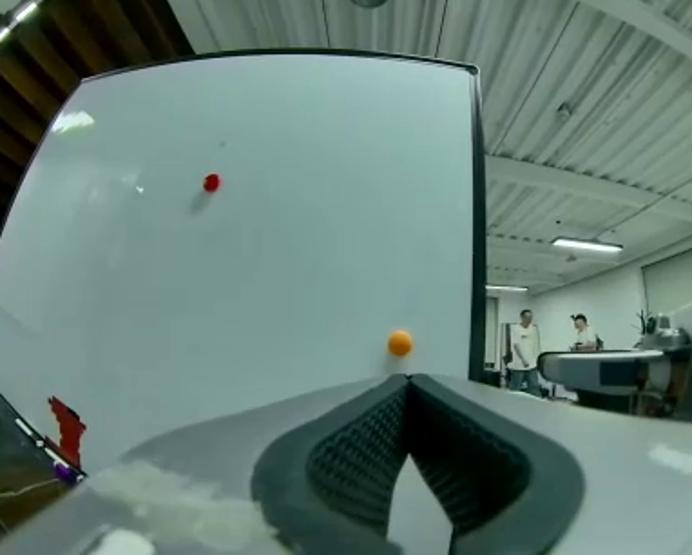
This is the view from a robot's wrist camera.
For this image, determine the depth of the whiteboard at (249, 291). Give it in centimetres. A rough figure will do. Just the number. 35
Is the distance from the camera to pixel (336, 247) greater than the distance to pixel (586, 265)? No.
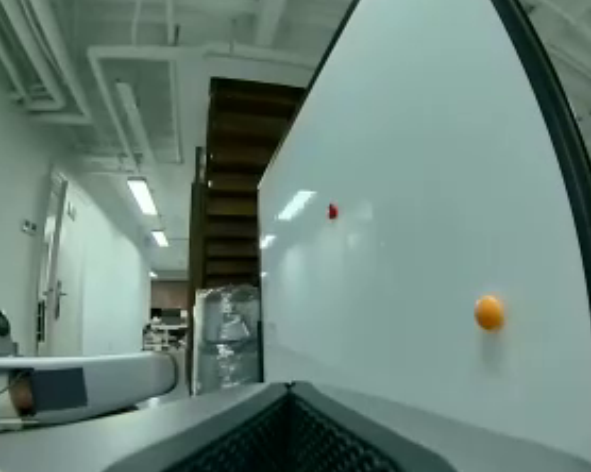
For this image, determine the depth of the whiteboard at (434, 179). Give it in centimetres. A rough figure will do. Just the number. 33
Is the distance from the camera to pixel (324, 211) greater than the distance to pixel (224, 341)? No.
